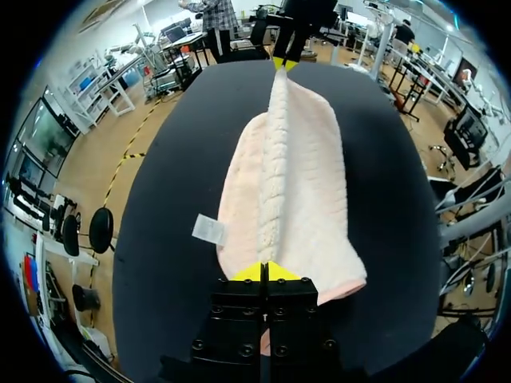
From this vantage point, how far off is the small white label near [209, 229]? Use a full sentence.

From where the picture was taken, the small white label near [209, 229] is about 23.6 centimetres away.

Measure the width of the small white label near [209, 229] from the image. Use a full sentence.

The true width of the small white label near [209, 229] is 3.4 centimetres.

